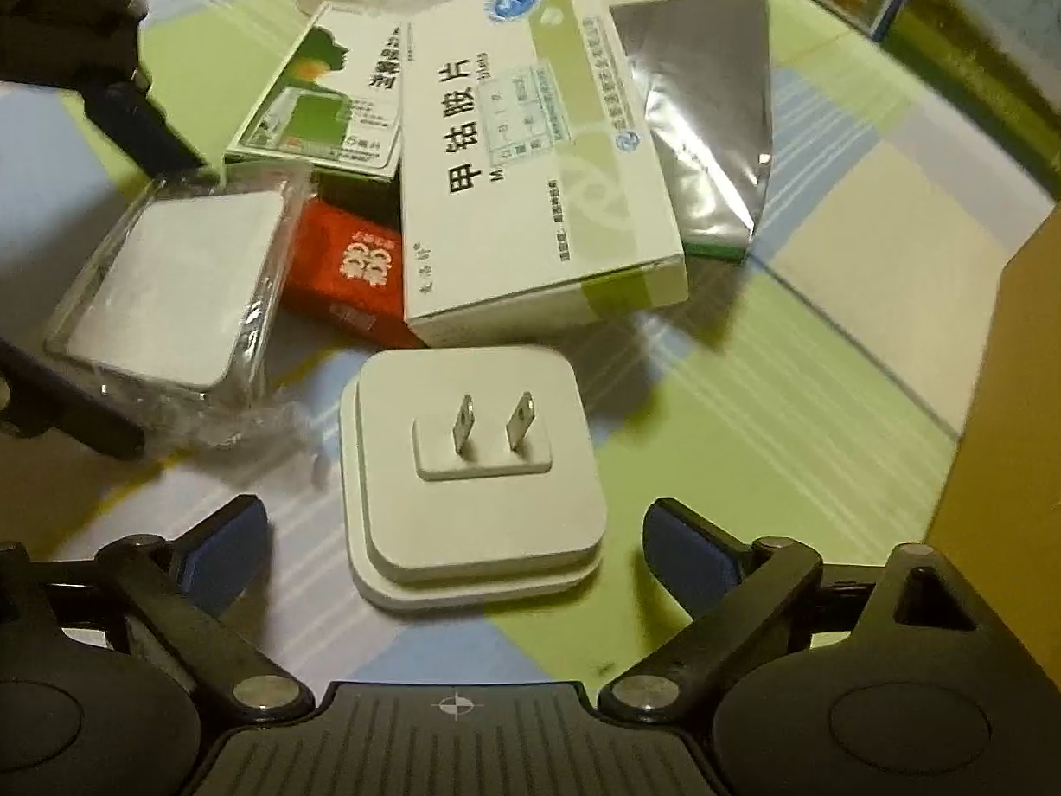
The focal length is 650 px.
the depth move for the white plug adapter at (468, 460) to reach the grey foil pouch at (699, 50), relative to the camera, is farther
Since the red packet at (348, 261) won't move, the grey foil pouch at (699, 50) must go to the left in the image to meet it.
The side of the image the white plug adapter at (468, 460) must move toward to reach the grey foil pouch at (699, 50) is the right.
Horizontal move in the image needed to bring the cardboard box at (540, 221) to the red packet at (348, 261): left.
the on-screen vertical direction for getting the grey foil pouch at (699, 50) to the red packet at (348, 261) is down
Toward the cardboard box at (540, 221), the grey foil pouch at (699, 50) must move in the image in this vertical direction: down.
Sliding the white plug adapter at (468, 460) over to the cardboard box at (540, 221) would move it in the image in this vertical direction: up.
